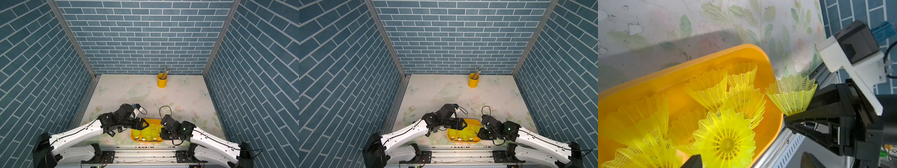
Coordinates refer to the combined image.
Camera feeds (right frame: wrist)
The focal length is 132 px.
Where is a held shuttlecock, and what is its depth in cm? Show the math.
Pixel: (791, 94)
Endpoints: (782, 78), (807, 106)
Span in the image = sqrt((807 - 782)**2 + (106 - 78)**2) = 38 px
Real span ~ 5.4 cm
Distance = focal length * real span / span in the image = 132 * 5.4 / 38 = 18.8 cm
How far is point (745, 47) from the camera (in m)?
0.201
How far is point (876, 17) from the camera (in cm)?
45.8
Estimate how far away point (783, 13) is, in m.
0.369
